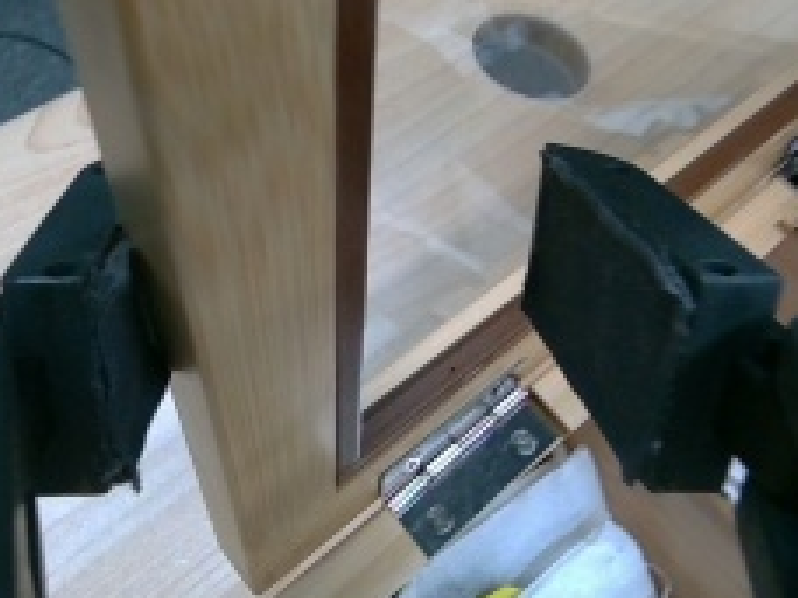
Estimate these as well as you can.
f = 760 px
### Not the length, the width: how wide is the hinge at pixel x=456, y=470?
0.016 m

